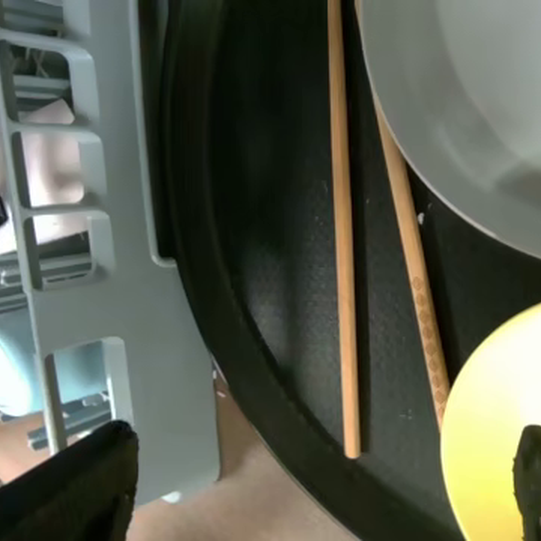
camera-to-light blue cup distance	0.27 m.
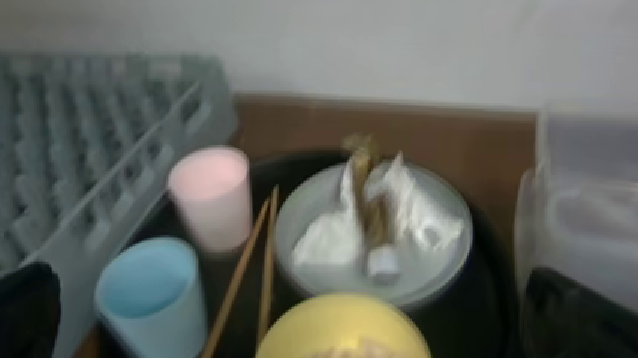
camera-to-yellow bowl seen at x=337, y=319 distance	0.38 m.
